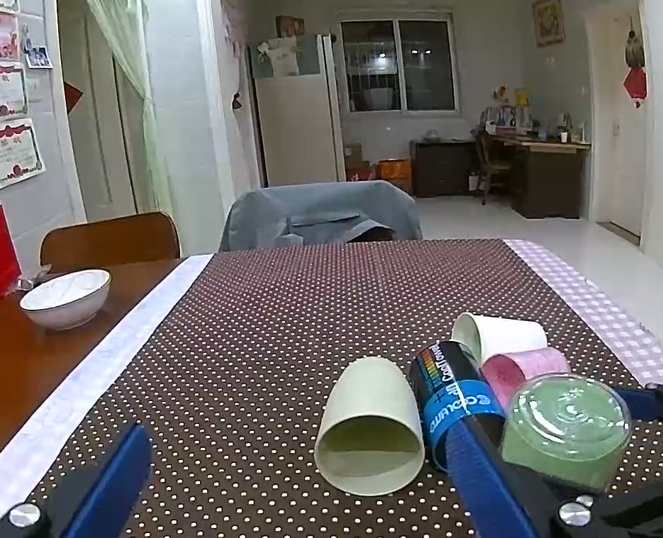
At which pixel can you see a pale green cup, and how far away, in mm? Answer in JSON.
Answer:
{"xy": [369, 431], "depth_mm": 332}

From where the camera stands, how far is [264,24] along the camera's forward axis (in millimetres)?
3932

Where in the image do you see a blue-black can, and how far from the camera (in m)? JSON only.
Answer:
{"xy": [449, 402], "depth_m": 0.306}

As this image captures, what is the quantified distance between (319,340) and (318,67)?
11.744 feet

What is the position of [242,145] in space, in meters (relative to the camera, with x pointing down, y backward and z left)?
(-0.854, -2.870, 0.593)

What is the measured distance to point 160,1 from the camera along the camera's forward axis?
2.045 m

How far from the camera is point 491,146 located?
4247 mm

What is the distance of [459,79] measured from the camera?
4612 millimetres

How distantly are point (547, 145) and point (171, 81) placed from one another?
10.276 feet

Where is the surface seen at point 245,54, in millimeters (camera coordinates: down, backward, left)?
(-1877, -3419, 704)

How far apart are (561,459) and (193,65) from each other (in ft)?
8.337

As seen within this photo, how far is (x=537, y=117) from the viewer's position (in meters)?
4.332

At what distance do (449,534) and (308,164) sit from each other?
3.806m

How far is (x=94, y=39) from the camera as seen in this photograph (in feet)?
6.363

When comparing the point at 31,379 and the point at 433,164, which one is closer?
the point at 31,379

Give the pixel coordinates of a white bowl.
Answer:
(67, 296)

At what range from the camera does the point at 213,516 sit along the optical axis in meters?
0.279

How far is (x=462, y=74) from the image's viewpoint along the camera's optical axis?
180.44 inches

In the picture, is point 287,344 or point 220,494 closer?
point 220,494

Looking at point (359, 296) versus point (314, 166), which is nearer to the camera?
point (359, 296)
